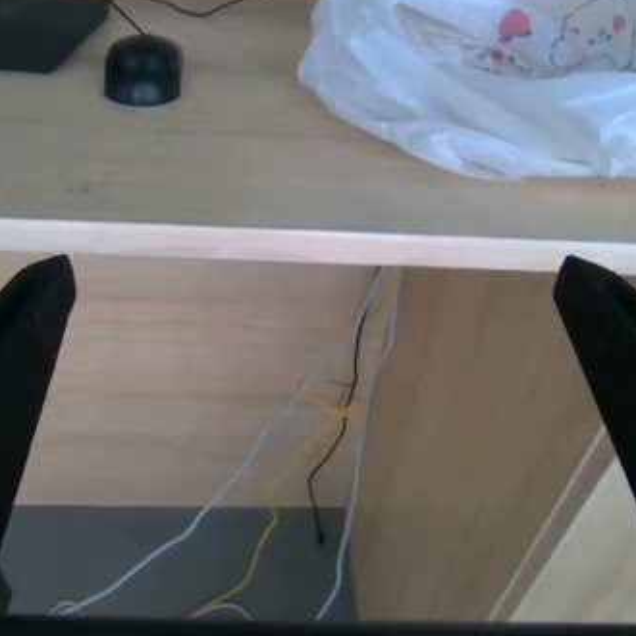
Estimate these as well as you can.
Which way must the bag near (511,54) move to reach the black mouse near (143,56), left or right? Left.
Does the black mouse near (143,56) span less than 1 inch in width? No.
